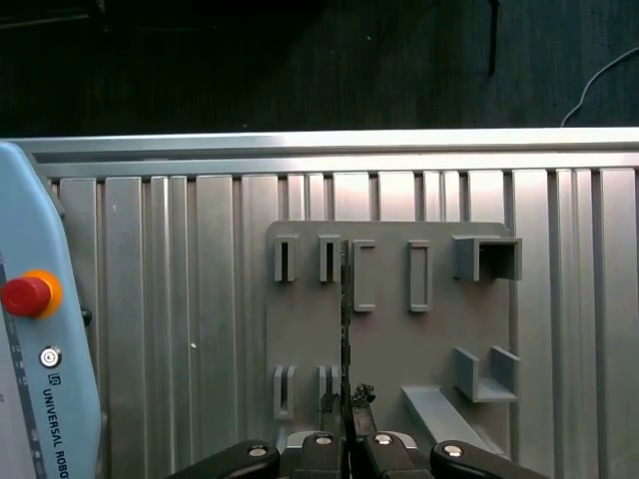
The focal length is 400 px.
1. Where along the depth axis is pixel (x=550, y=52), counting from the camera? In cm, please.
119 cm
2. So how far away from us is pixel (x=177, y=59) in this picture? In cm, please.
115 cm
3. Could you estimate how far pixel (x=302, y=359) is from the camera? In cm, please.
34 cm
